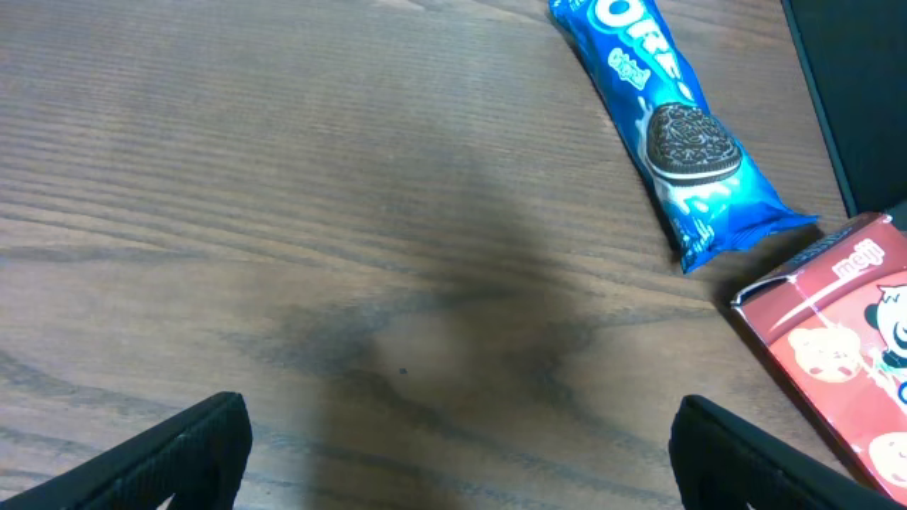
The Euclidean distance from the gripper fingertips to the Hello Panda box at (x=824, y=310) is 16.3 centimeters.
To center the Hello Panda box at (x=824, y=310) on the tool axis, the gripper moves 14.2 centimeters right and 2.4 centimeters down.
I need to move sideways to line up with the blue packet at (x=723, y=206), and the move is 11.6 centimeters right.
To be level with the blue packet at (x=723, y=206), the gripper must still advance 11.6 centimeters.
